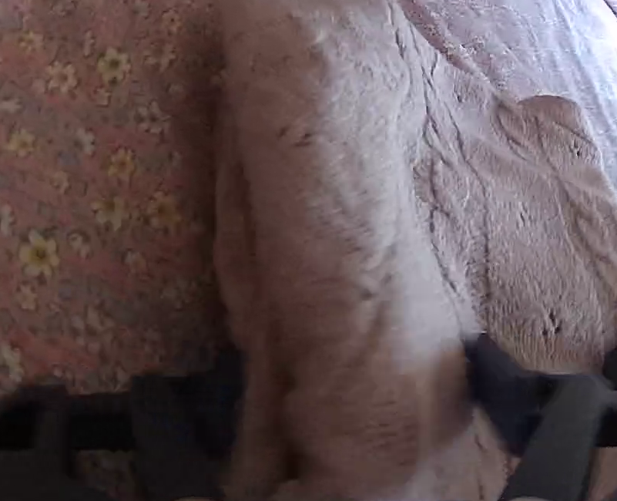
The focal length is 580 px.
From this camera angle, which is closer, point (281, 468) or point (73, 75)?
point (281, 468)

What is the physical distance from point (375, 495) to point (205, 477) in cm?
5.9

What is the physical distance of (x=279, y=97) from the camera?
147 mm

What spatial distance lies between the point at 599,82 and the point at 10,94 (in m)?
0.687

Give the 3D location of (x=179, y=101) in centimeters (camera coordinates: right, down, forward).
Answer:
(-4.5, -5.0, 18.8)

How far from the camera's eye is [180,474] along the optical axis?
7.2cm

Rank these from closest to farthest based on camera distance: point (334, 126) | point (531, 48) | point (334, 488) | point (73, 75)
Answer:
point (334, 488) → point (334, 126) → point (73, 75) → point (531, 48)

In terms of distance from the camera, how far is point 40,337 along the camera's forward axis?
129 mm

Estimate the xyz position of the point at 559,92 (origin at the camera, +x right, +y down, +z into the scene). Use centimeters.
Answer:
(22.9, -14.4, 47.4)

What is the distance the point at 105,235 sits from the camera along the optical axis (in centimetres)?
15.2

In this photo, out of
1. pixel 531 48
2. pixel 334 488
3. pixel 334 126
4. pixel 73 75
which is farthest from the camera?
pixel 531 48

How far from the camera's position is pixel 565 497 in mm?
62

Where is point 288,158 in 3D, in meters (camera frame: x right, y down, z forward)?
(-0.005, -0.023, 0.142)

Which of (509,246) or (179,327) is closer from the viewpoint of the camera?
(179,327)

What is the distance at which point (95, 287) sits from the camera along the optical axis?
0.472 feet

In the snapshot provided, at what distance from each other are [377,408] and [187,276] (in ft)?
0.228

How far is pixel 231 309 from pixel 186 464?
8.2 centimetres

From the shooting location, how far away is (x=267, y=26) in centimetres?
15.6

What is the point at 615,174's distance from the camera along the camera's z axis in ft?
1.549

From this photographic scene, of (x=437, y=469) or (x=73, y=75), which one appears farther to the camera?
(x=73, y=75)

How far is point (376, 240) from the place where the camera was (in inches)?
5.38

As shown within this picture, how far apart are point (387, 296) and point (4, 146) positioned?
4.42 inches

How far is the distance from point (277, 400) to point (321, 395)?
0.043ft
